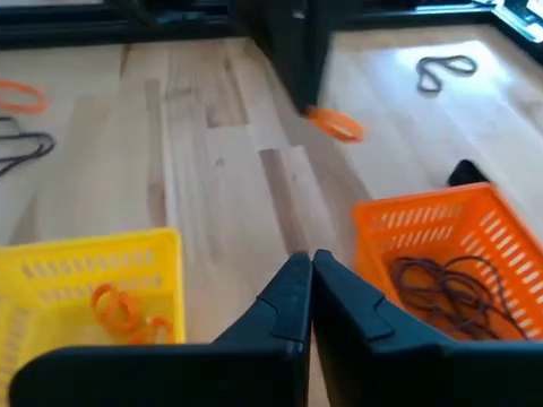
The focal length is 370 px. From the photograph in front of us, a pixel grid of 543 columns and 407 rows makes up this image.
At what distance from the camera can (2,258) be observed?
208 mm

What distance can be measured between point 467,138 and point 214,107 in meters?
0.270

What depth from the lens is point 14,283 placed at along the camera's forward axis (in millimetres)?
218

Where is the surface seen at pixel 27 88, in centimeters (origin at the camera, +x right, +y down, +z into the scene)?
(-25.8, -12.2, 39.2)

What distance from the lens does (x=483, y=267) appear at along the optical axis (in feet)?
0.879

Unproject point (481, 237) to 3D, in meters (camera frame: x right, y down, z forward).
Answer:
(0.156, 0.026, 0.268)

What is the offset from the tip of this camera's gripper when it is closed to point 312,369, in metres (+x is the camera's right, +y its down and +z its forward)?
(0.013, 0.086, 0.122)

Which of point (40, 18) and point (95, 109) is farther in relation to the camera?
point (40, 18)

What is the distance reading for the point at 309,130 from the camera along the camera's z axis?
0.376 m

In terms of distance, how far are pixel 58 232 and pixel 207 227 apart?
0.372 feet

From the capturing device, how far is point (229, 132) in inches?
14.49

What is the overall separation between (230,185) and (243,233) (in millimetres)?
52

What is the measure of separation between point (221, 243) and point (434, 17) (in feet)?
1.597

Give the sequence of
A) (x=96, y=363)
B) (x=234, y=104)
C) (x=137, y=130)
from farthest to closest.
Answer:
1. (x=234, y=104)
2. (x=137, y=130)
3. (x=96, y=363)

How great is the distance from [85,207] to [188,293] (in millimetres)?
118

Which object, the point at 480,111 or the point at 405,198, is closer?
the point at 405,198

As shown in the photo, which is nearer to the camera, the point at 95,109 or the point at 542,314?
the point at 542,314

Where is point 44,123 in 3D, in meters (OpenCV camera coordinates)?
(-0.222, -0.078, 0.362)

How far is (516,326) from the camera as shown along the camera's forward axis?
9.37 inches

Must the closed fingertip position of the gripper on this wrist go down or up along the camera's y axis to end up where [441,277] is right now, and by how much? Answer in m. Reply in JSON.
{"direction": "down", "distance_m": 0.036}

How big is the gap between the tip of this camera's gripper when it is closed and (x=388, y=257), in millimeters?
188

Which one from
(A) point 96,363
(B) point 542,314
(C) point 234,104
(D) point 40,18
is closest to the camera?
(A) point 96,363

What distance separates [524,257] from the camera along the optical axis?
0.236 metres

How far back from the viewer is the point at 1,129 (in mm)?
353

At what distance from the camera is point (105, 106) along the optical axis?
384 mm

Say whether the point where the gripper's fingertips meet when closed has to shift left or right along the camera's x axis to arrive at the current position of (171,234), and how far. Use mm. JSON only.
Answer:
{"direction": "left", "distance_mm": 72}

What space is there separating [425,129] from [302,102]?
0.803 feet
